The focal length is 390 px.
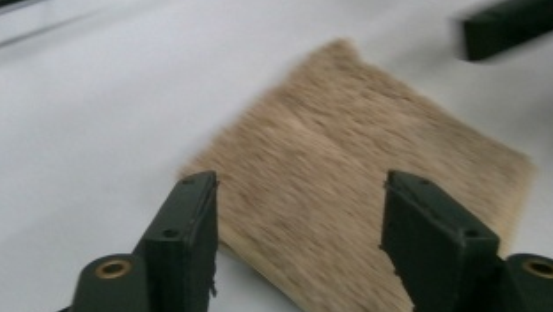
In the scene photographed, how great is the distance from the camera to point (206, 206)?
0.268 feet

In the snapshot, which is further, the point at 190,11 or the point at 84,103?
the point at 190,11

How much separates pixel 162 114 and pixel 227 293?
0.092 meters

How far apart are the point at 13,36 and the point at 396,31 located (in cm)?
22.3

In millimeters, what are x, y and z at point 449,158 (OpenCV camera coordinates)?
(88, 2, 199)

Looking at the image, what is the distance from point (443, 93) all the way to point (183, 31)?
6.20 inches

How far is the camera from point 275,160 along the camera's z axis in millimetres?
178

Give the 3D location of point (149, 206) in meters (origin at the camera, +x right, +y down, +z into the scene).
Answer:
(-0.054, 0.021, 0.160)

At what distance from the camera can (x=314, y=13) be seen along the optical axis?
252 mm

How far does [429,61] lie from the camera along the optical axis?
0.250 m

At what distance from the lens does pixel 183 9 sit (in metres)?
0.229

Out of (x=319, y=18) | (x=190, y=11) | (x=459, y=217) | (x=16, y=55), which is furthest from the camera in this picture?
(x=319, y=18)

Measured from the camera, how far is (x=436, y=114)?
212 millimetres

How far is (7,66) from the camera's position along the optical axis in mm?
183

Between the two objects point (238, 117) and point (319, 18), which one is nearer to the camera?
point (238, 117)

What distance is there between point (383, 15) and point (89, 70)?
18.8 cm

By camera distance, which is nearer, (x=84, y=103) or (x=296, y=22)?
(x=84, y=103)

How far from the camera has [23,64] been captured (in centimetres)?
18.5

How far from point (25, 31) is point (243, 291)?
173 mm

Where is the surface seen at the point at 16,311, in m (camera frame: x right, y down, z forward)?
(-0.092, 0.055, 0.129)

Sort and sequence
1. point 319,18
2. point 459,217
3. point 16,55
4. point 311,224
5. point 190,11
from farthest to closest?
point 319,18 > point 190,11 > point 16,55 > point 311,224 > point 459,217

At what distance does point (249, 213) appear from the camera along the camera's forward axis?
164 millimetres
